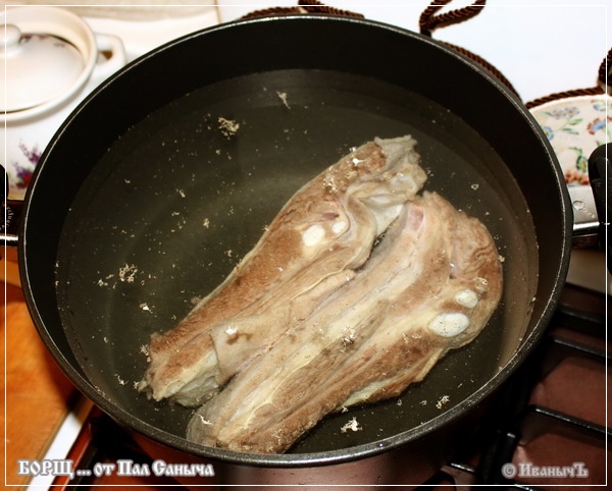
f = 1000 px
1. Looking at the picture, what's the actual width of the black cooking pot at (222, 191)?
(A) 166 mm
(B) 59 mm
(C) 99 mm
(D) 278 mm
D
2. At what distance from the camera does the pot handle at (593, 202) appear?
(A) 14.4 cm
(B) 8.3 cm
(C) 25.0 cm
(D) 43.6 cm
D
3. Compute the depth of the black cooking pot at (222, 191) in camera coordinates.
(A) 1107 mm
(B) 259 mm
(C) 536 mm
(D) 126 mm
C
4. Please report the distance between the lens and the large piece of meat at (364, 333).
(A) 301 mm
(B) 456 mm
B
